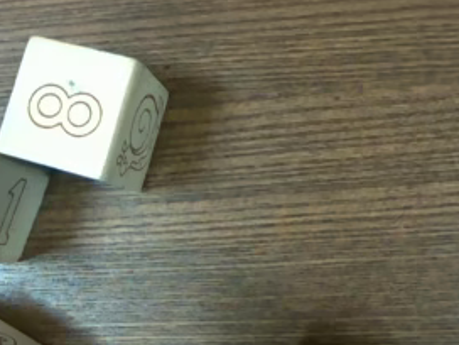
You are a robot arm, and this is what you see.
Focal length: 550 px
To grasp the pale wooden cube at (88, 102), the gripper must open about 1.5 inches.
The photo places the pale wooden cube at (88, 102) at a depth of 5.2 inches.
